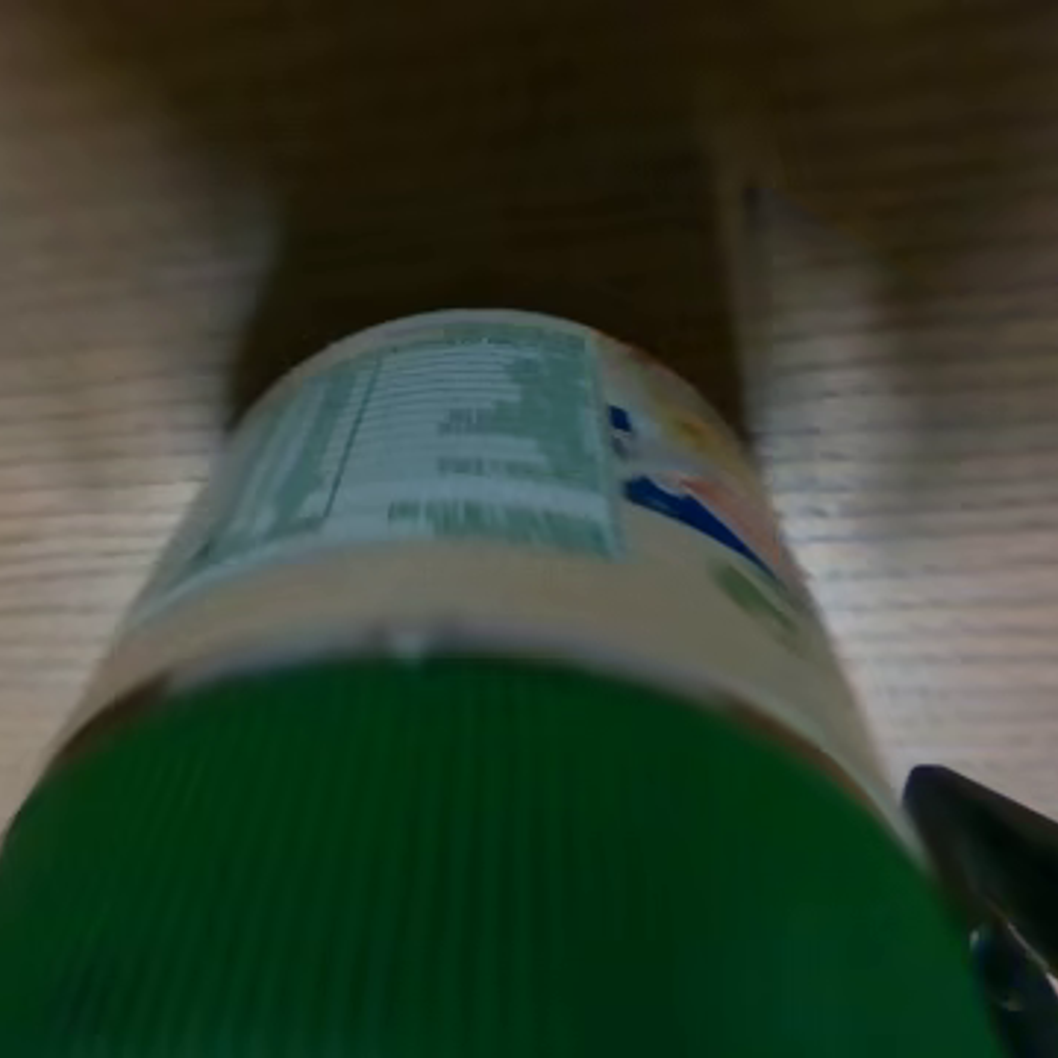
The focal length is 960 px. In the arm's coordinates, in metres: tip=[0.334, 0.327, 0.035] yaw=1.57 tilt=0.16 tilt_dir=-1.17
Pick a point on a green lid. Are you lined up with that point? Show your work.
Green lid: pixel (374, 856)
Where the gripper would land: (431, 644)
Gap right in the image ≈ 0.004 m
Gap up in the image ≈ 0.040 m, after correcting for the viewing angle (in raw pixels, the point is below the landing spot)
Image right, in the arm's axes = (cos(yaw), sin(yaw)) = (cos(1.57), sin(1.57)) = (0.001, 1.000)
Image up, in the arm's axes = (-sin(yaw), cos(yaw)) = (-1.000, 0.001)
Move = gap right × image right + gap up × image up = 0.004 × (0.001, 1.000) + 0.040 × (-1.000, 0.001) = (-0.040, 0.004) m
New position = tip + move = (0.334, 0.327) + (-0.040, 0.004) = (0.294, 0.331) m
Distance to move = √((-0.040)² + 0.004²) = 0.040 m
Lined up (within 0.02 m)? 0.040 ≥ 0.02, so no
